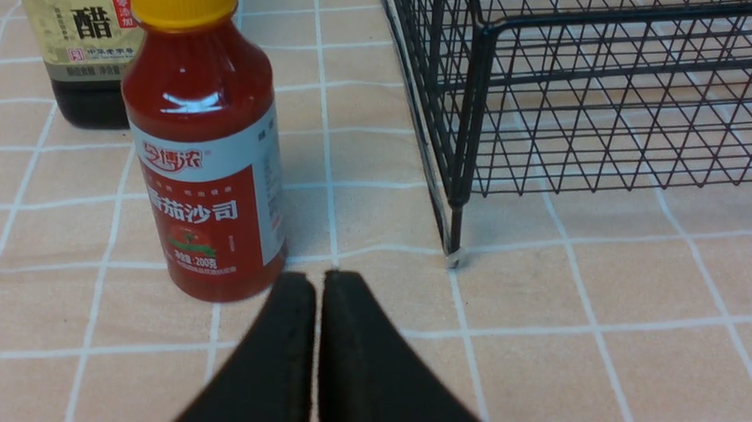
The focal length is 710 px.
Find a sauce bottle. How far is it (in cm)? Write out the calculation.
Position in the image: (196, 85)
Endpoints: (123, 83), (271, 69)
Size in the image = sqrt((271 - 123)^2 + (83 - 69)^2) = 149 px
Real size: about 4.8 cm
Distance from the camera = focal length * real size / size in the image = 710 * 4.8 / 149 = 22.9 cm
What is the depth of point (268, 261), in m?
0.278
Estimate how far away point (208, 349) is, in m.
0.269
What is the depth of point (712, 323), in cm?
26.7
